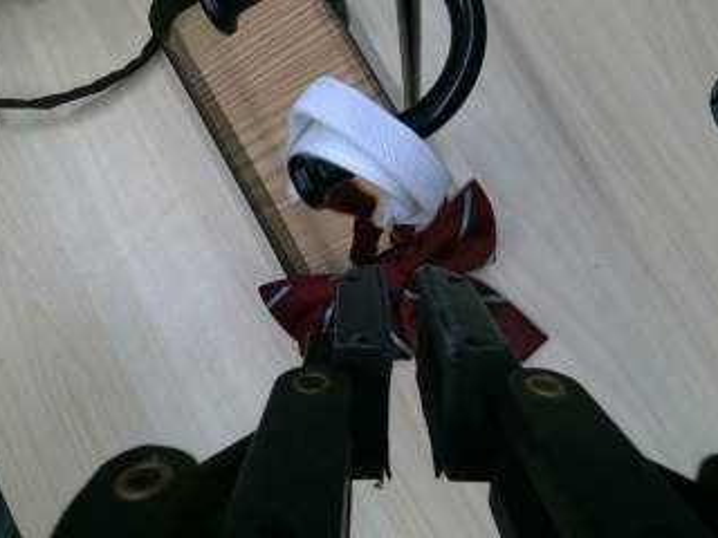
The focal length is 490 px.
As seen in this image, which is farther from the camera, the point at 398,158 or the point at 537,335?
the point at 537,335

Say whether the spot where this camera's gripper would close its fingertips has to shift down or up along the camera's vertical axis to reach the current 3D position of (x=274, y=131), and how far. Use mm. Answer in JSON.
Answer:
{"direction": "up", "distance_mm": 90}

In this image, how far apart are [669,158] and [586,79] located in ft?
0.224

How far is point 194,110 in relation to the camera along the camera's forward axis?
30.7 centimetres

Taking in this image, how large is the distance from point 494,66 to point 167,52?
19.6 cm

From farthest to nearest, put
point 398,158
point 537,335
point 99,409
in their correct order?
point 99,409 > point 537,335 > point 398,158

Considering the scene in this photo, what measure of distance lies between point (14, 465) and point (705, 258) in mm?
442

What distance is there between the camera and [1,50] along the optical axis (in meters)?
0.316

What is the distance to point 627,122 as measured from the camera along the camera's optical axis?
0.295 meters

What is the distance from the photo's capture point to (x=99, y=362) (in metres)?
0.303

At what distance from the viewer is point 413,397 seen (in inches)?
11.56

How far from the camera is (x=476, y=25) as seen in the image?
10.6 cm

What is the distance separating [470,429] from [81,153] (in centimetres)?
32.1

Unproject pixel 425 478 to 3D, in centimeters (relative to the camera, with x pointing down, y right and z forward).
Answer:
(12.5, 3.9, 29.1)

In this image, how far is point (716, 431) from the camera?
0.284 m

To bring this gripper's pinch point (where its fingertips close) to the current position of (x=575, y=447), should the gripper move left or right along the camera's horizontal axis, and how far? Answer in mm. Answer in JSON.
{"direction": "right", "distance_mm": 18}

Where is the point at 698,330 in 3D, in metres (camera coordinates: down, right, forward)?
(0.036, 0.199, 0.287)

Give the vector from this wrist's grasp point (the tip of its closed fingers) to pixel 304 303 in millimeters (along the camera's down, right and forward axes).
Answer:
(12, -37, 148)

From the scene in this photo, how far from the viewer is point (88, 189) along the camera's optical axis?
12.15 inches

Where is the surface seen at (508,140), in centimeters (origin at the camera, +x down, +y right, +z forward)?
(-7.9, 9.1, 29.8)

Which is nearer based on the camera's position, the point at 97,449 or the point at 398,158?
the point at 398,158

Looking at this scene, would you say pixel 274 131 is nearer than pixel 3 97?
Yes

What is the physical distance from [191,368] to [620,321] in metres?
0.260

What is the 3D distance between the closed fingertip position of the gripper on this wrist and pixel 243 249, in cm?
20.6

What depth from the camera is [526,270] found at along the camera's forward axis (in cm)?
29.4

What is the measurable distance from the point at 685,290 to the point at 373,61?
23.2 cm

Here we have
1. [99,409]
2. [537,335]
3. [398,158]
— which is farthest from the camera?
[99,409]
